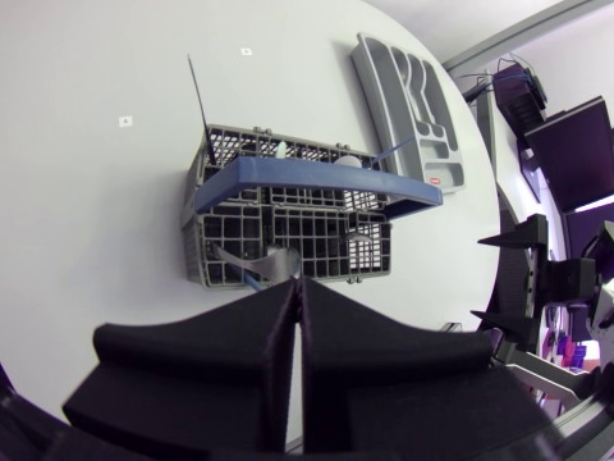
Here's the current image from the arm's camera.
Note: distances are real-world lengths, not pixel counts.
Euclidean the spot at pixel (431, 188)–the spot at pixel (539, 206) = 1542 mm
Euclidean the spot at pixel (251, 44)–the spot at pixel (384, 305) = 513 mm
Euclidean the spot at pixel (247, 255)–the spot at pixel (90, 144) = 255 mm
distance camera to the spot at pixel (431, 188) = 251 mm
greater camera distance (the spot at pixel (247, 255), the spot at pixel (404, 124)) = the spot at pixel (404, 124)
